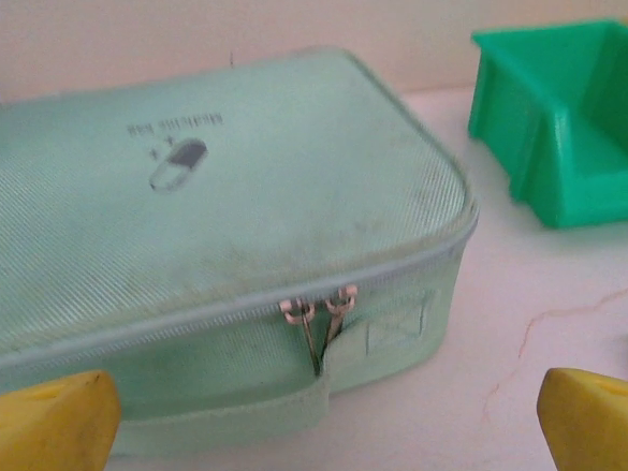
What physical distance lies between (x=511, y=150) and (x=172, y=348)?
271 millimetres

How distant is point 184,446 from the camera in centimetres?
17.8

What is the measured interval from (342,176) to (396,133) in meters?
0.043

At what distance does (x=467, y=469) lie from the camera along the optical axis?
176mm

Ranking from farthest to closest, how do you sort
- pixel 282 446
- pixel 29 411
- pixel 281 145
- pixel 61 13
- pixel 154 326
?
pixel 61 13
pixel 281 145
pixel 282 446
pixel 154 326
pixel 29 411

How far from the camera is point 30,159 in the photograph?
0.221 m

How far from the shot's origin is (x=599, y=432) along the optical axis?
74mm

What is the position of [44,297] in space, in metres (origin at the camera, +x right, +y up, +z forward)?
(-0.095, -0.022, 0.149)

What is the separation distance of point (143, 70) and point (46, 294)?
0.341 metres

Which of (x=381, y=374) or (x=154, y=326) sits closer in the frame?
(x=154, y=326)

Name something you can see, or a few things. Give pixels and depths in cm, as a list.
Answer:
- pale mint-green zippered fabric case (191, 216): 18.1 cm

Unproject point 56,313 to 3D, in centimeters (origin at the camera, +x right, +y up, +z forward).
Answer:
(-8.7, -2.6, 14.2)

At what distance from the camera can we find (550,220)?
25.8 centimetres

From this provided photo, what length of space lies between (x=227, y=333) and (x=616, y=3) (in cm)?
50.9

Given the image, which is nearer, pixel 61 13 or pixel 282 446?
pixel 282 446

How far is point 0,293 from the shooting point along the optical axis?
0.152 metres

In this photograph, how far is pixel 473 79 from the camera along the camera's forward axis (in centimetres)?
46.1

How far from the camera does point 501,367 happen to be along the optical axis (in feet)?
0.683
